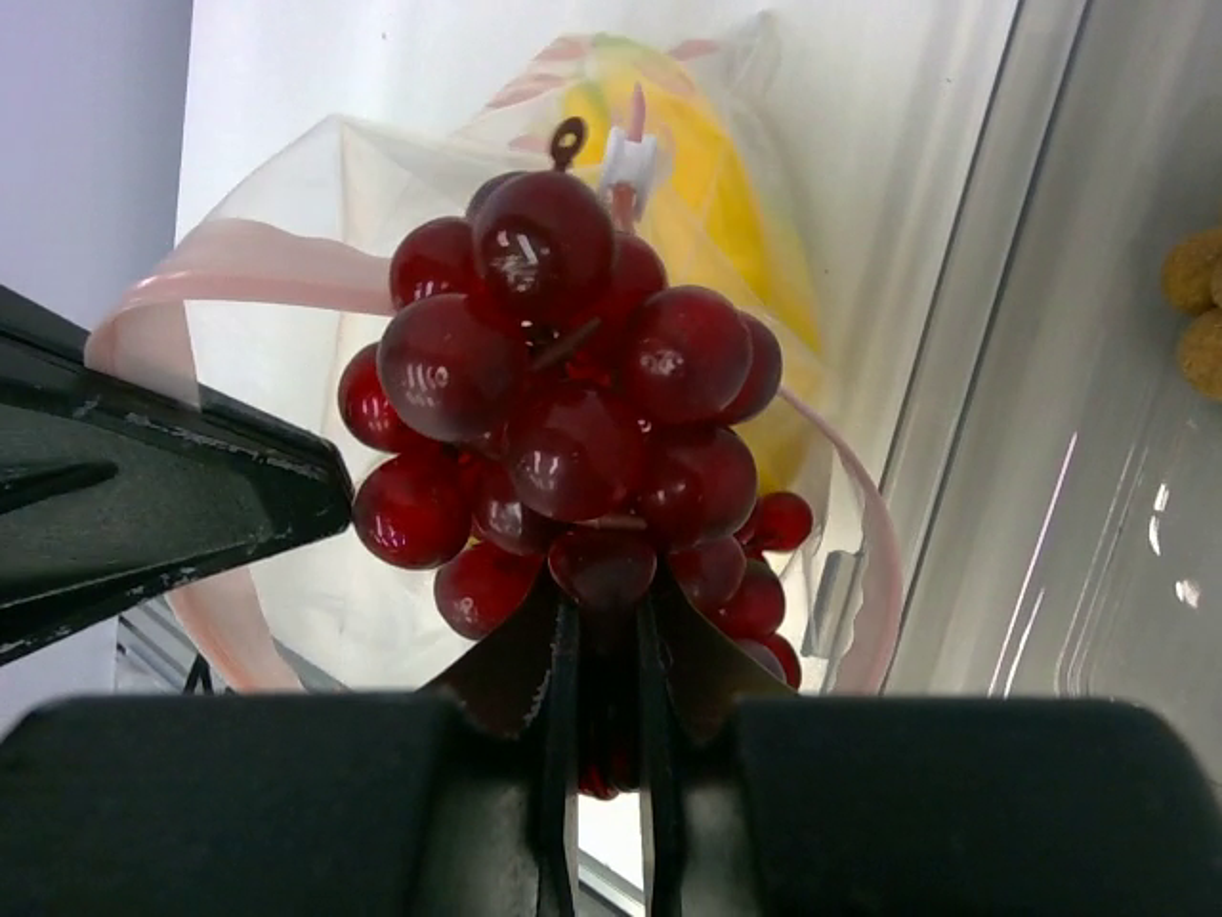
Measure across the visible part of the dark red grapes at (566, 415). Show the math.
Physical size ≈ 6.6 cm
Edge pixels: (338, 391), (736, 434)
Size in the image = √((736 − 338)² + (434 − 391)²) = 400 px
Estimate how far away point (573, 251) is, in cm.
10.3
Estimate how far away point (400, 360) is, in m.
0.104
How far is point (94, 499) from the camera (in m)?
0.115
